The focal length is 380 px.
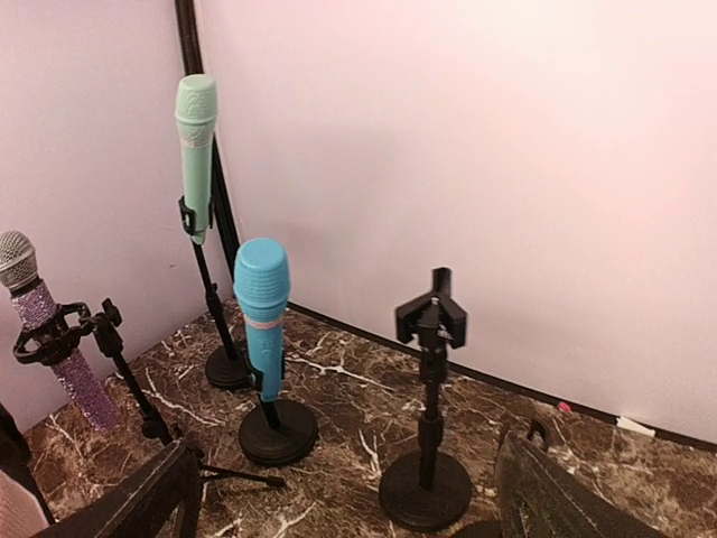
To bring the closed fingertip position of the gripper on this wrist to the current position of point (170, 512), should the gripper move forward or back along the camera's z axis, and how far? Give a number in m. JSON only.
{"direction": "back", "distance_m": 0.018}

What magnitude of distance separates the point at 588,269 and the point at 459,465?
28.4 centimetres

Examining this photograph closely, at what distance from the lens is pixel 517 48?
34.8 cm

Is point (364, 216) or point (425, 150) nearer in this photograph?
point (425, 150)

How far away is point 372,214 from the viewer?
0.582 m

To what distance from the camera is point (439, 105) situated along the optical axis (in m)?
0.440

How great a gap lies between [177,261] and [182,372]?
258mm

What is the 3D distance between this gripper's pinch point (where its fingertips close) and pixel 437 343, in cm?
19.1

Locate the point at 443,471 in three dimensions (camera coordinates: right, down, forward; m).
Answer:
(0.113, 0.238, 0.404)

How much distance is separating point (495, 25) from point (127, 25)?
0.641 m

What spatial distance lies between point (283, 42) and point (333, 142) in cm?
18.9

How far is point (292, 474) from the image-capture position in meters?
0.438

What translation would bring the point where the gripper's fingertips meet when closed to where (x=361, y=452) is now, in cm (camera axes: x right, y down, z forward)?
(1.7, 18.5, 36.8)

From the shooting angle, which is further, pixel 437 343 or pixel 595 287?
pixel 595 287

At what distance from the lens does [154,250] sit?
0.723m

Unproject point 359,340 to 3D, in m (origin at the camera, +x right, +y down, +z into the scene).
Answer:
(0.019, 0.123, 0.668)

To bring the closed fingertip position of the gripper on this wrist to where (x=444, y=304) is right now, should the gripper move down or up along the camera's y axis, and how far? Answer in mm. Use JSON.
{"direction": "up", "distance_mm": 28}

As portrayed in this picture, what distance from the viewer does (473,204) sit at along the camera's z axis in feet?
1.549

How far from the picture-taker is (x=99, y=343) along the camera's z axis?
0.294 metres

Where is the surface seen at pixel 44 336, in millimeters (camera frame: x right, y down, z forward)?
(-291, 64, 284)

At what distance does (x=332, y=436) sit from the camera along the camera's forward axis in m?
0.490

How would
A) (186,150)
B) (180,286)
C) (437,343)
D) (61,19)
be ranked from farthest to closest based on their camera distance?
(180,286), (61,19), (186,150), (437,343)

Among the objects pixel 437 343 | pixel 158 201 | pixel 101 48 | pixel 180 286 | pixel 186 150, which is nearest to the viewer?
pixel 437 343

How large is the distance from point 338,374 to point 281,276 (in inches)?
14.03

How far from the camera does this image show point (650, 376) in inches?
15.52

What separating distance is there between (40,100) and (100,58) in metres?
0.135

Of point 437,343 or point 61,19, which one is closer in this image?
point 437,343
